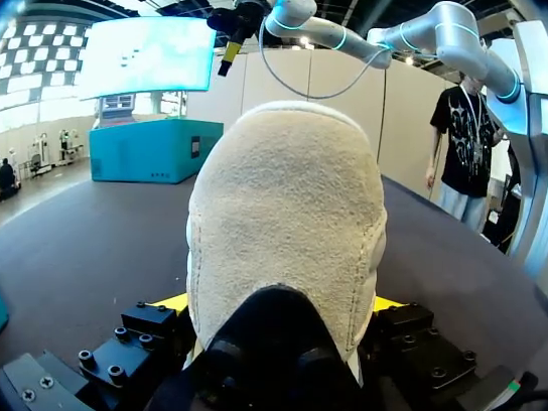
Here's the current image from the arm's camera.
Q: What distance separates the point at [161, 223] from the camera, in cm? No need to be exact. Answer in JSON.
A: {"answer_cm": 25}
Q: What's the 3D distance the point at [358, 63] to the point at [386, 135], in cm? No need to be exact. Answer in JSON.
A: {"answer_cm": 84}
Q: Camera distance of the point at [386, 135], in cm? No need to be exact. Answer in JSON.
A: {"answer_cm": 194}
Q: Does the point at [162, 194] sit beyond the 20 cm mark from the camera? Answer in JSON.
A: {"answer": true}
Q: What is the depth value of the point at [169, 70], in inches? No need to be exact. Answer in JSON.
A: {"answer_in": 47}
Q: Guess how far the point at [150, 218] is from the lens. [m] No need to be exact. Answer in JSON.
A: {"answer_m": 0.26}
